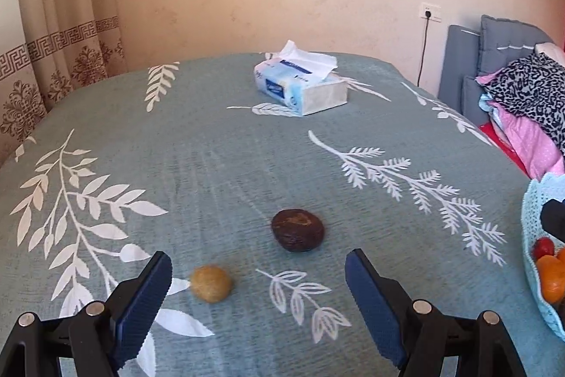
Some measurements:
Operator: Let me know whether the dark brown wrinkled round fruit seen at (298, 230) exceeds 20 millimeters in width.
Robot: yes
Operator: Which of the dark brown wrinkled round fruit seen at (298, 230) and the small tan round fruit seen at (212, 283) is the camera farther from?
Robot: The dark brown wrinkled round fruit, I'd say.
